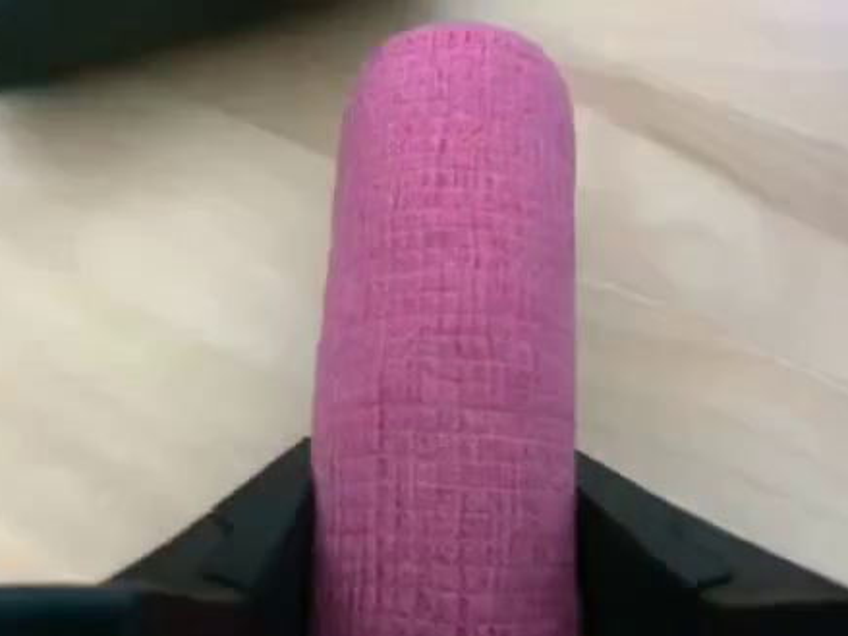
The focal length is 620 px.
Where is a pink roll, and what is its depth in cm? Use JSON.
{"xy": [445, 399], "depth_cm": 7.5}
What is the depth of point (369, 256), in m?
0.084
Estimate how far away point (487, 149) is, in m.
0.085
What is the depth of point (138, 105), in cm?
14.5
